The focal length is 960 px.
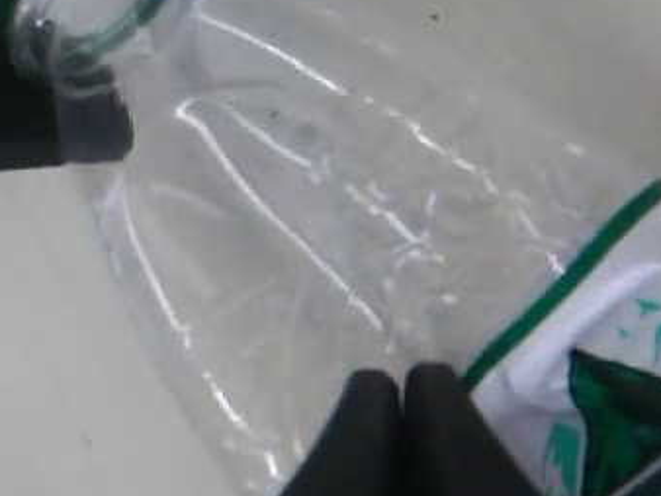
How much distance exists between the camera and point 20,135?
0.13 meters

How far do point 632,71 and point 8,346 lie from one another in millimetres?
125

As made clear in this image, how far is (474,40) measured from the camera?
13.3cm

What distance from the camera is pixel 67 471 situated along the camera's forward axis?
186 millimetres

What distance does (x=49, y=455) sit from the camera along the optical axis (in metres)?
0.19

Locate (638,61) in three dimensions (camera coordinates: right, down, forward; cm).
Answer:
(4.0, -2.4, 12.2)

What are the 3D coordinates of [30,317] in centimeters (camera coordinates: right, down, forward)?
(-5.4, 1.2, 18.4)

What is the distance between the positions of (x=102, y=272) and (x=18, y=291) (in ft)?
0.07

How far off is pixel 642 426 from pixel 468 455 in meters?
0.02

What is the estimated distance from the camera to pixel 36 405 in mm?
187

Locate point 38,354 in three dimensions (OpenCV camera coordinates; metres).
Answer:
(-0.053, 0.019, 0.184)

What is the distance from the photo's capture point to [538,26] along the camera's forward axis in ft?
0.42

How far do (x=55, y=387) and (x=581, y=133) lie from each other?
108 millimetres

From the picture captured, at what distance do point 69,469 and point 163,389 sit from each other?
28mm

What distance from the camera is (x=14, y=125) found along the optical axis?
132 mm

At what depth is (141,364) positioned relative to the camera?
0.568 feet

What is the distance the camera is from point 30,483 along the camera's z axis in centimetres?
19.1
